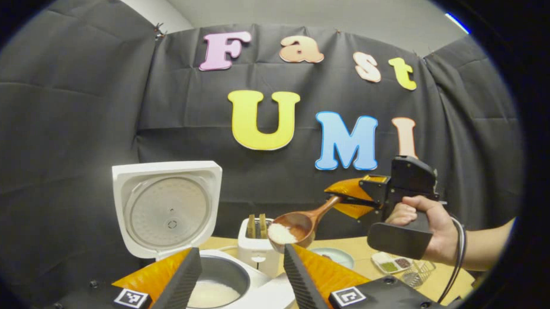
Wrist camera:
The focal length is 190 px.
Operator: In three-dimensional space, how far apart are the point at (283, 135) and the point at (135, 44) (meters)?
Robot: 1.039 m.
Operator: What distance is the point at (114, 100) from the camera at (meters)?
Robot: 0.625 m.
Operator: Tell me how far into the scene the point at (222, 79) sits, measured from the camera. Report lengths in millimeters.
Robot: 888 mm.
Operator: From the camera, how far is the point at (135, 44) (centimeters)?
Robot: 68.0 cm.
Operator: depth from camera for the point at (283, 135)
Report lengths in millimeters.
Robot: 890 mm.
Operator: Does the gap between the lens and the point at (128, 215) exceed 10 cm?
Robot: Yes.
